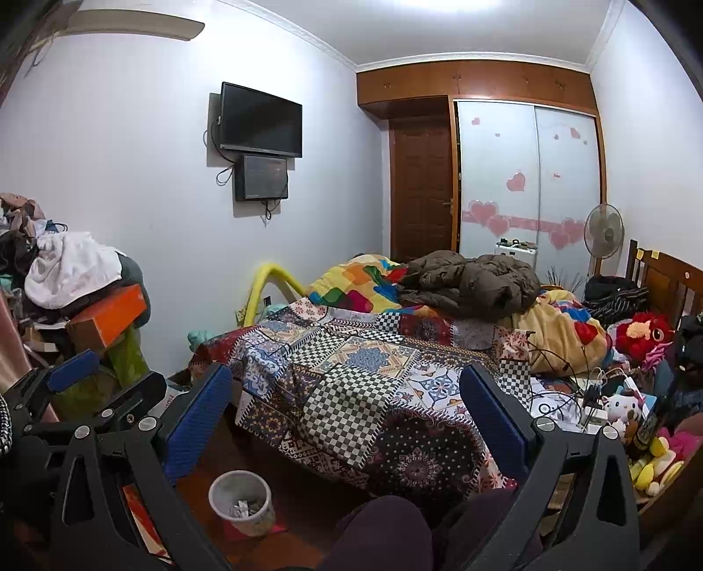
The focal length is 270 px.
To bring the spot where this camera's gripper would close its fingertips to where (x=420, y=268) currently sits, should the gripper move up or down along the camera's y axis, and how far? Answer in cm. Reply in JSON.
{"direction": "up", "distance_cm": 13.2}

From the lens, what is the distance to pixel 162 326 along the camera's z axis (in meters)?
1.184

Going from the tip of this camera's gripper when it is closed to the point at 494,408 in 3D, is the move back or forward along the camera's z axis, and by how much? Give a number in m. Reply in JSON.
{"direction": "back", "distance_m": 0.035}

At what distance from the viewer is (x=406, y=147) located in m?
2.930

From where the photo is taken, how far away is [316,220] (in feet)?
7.166

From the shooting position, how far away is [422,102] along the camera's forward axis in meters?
2.240

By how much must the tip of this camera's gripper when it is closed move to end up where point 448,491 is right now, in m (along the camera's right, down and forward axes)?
(0.224, 0.394, 0.301)

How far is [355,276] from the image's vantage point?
4.268 ft

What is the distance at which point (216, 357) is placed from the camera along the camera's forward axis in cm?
78.8

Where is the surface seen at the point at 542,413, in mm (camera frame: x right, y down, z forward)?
(553, 342, 542)

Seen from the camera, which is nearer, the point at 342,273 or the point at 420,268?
the point at 420,268

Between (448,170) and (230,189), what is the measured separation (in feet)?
7.968

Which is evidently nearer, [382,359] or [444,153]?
[382,359]

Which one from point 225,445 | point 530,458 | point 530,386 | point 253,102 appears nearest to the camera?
point 530,458

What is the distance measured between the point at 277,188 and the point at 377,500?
1716mm

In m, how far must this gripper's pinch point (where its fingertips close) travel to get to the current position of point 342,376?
0.588

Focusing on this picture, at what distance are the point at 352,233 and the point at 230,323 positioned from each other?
62.75 inches

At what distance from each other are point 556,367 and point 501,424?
91.6 centimetres

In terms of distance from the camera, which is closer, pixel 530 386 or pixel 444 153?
pixel 530 386

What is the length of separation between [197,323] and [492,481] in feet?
4.981

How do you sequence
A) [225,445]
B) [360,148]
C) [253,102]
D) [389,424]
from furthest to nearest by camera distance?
[360,148] > [253,102] > [225,445] > [389,424]

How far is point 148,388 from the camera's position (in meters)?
0.112

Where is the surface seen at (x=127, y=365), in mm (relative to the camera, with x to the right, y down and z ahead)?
(-703, 245, 650)

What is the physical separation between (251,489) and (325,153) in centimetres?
235.8

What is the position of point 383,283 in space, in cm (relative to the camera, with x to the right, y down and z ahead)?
(19.5, -3.6, 131.8)

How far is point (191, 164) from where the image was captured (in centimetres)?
116.9

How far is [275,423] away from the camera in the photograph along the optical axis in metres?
0.656
